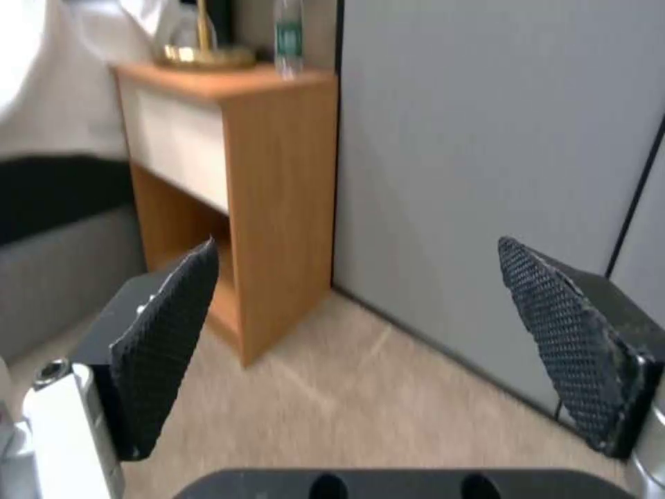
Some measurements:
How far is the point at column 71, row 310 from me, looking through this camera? approximately 74.8 centimeters
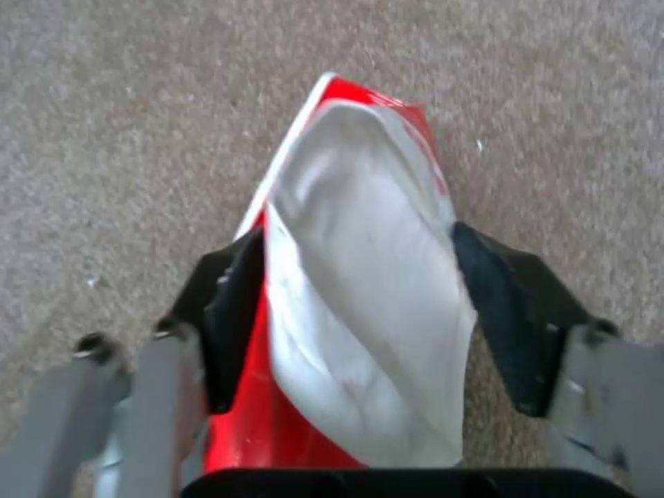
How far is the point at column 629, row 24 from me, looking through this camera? approximately 16.4 centimeters
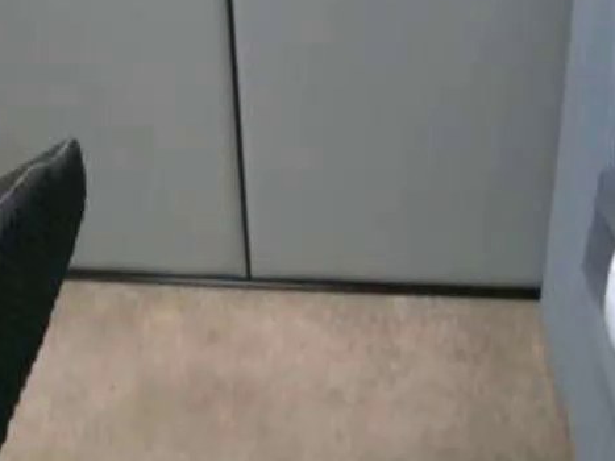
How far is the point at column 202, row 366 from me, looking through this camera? approximately 81.3 centimeters
